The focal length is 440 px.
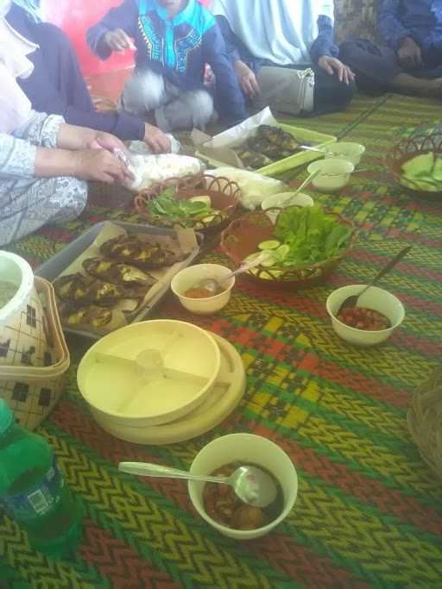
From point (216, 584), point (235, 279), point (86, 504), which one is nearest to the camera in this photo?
point (216, 584)

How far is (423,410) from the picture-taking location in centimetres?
70

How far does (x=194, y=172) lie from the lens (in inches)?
65.1

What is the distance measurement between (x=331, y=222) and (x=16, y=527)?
90cm

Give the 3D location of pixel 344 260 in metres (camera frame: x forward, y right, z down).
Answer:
(1.20, 0.34, -0.09)

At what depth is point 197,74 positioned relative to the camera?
258 cm

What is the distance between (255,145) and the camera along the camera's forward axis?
1.90 meters

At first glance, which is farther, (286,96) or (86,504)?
(286,96)

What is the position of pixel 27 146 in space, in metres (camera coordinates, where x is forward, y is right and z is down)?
(1.44, -0.63, -0.48)

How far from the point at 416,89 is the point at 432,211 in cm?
162

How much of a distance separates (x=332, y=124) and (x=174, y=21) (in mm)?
990

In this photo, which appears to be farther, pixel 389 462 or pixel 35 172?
pixel 35 172

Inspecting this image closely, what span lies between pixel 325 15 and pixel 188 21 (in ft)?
3.35

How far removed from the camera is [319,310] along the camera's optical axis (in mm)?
1043

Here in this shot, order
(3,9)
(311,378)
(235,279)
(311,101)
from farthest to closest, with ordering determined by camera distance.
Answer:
(311,101)
(3,9)
(235,279)
(311,378)

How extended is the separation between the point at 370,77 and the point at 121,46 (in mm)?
1509

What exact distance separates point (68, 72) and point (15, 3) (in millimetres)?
278

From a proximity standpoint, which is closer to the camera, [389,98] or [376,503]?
[376,503]

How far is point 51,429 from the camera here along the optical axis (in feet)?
2.77

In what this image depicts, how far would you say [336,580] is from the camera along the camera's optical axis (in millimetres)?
591

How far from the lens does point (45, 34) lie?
1765 millimetres

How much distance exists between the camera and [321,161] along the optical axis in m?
1.56

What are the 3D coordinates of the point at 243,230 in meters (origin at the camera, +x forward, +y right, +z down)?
(1.24, 0.06, -0.18)
